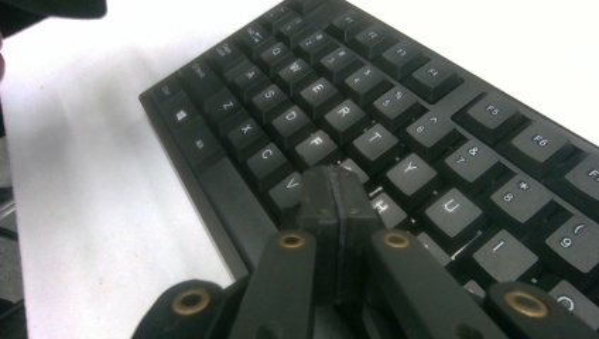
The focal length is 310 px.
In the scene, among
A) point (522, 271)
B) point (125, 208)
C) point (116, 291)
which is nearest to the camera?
point (522, 271)

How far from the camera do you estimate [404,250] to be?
6.4 cm

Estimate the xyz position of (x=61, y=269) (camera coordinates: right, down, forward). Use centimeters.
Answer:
(-11.3, 4.7, 14.4)

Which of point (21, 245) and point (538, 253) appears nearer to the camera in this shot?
point (538, 253)

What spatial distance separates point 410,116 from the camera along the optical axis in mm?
125

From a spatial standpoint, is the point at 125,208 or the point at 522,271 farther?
the point at 125,208

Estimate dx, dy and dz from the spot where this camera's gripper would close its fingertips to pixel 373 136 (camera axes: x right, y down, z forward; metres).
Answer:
(0.021, -0.020, 0.009)

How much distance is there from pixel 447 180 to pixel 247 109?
94mm

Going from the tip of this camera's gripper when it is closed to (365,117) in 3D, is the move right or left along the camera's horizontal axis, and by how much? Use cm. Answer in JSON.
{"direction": "right", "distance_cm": 1.9}

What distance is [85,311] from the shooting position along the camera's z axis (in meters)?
0.13

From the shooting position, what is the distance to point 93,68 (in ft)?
0.72

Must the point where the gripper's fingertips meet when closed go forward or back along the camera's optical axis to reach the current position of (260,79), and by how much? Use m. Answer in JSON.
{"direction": "forward", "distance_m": 0.040}

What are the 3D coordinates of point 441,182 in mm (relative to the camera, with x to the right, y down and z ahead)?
(50, 5, 108)

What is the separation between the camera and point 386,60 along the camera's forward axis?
0.14 meters

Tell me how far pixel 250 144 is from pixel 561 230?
0.11 meters

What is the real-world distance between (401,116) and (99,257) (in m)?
0.15

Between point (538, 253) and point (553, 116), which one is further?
point (553, 116)

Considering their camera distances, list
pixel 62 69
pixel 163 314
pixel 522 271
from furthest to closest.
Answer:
pixel 62 69 > pixel 522 271 > pixel 163 314

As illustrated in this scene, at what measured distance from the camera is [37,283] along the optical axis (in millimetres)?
143

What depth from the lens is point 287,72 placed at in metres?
0.15

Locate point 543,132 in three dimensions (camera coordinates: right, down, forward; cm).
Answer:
(8.6, -1.3, 10.7)

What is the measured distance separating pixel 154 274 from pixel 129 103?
0.12 meters

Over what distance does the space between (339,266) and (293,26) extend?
138 mm

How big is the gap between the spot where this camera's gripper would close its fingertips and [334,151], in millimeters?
18

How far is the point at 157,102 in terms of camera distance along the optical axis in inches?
6.45

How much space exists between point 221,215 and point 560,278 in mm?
113

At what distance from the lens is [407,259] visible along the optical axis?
61mm
